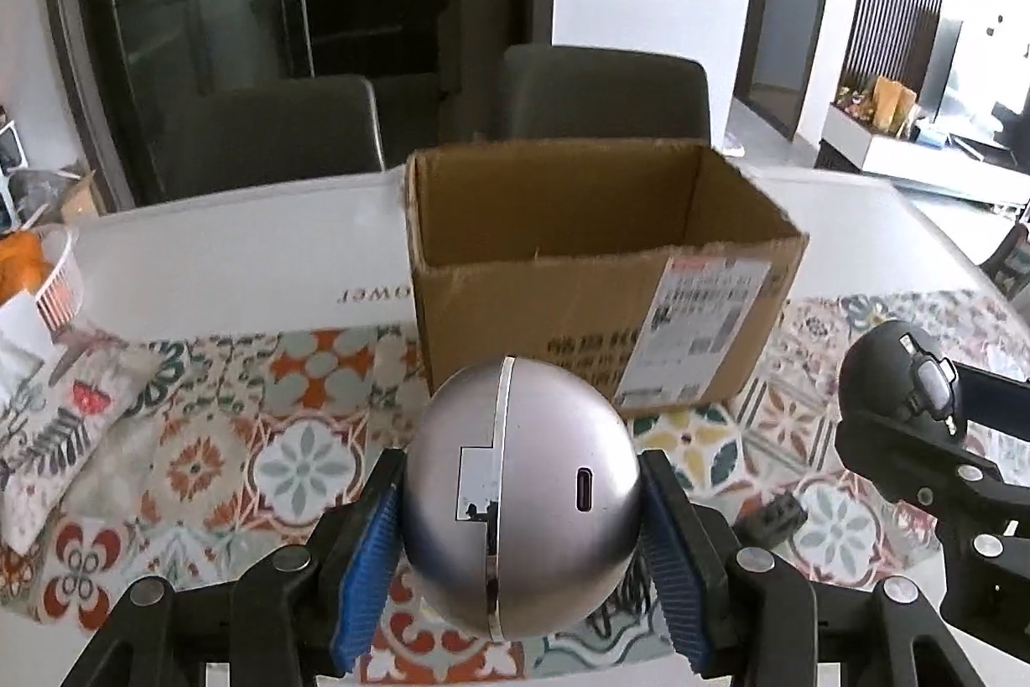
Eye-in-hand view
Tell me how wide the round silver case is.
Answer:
5.0 cm.
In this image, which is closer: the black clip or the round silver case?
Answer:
The round silver case.
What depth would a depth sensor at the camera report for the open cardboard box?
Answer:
25.2 cm.
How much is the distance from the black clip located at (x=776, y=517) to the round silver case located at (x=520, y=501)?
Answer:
24.3 cm.
